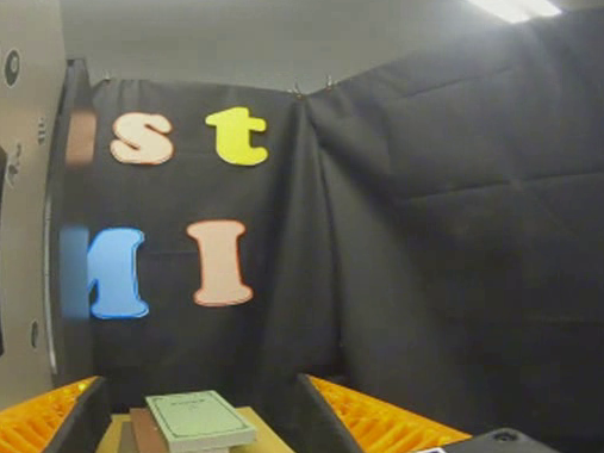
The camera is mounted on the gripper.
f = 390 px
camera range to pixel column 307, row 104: 122 centimetres
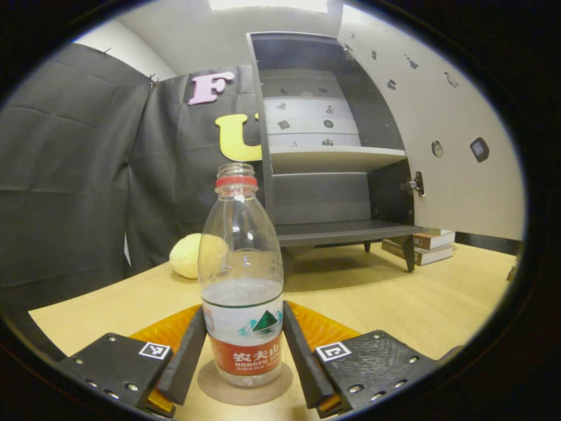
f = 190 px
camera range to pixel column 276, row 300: 10 centimetres
